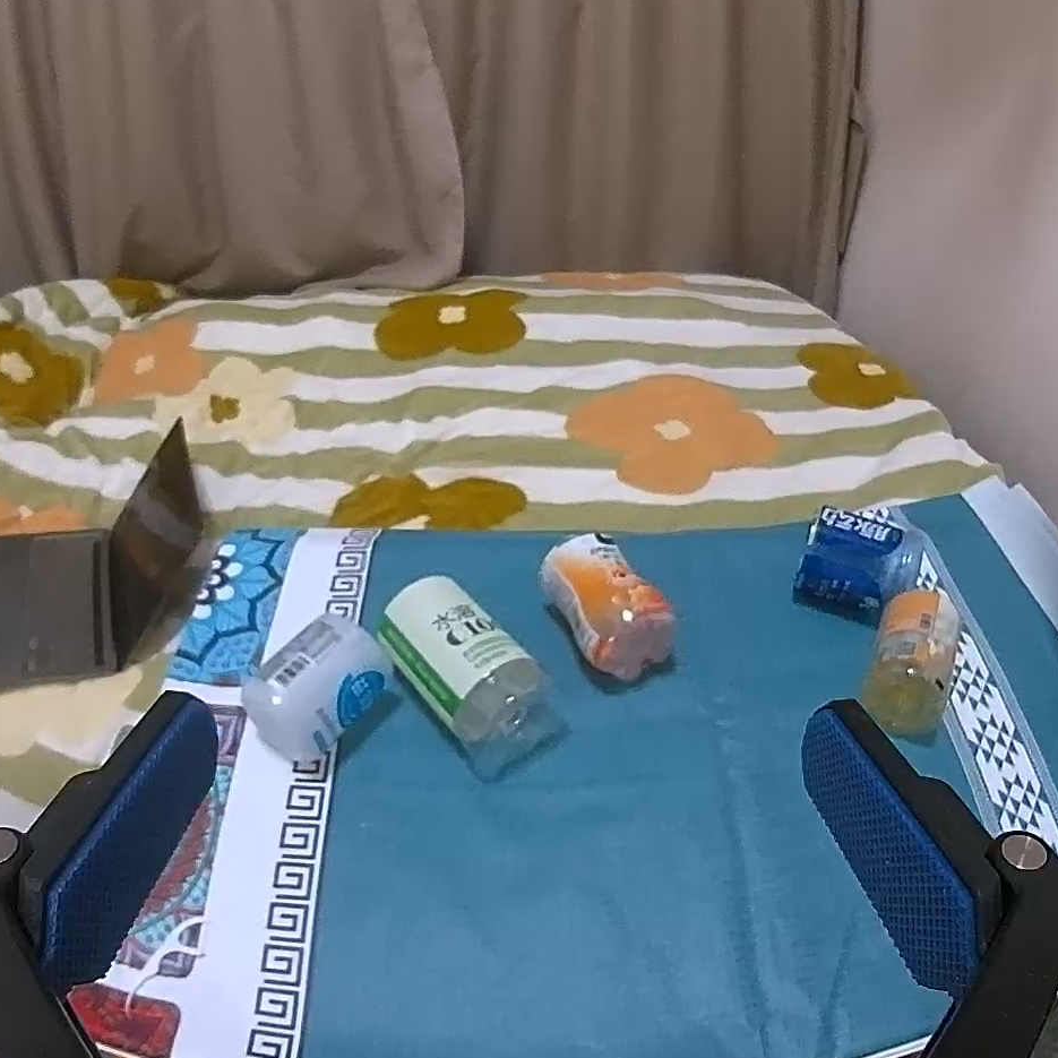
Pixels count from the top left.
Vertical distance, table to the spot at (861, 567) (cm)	4.7
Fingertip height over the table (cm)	24.7
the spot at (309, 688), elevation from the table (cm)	5.4
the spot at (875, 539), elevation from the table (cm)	6.1
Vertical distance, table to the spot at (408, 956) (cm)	0.0
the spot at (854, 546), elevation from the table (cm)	5.7
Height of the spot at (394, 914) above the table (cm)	0.0
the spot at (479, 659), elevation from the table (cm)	6.0
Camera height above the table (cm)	35.6
